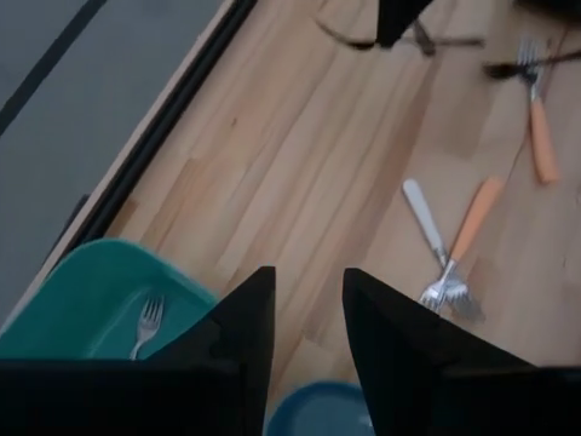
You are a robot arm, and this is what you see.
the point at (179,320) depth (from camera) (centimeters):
41.2
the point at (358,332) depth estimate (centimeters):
9.2
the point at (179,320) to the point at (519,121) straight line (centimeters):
46.5
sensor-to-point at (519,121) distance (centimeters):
48.7
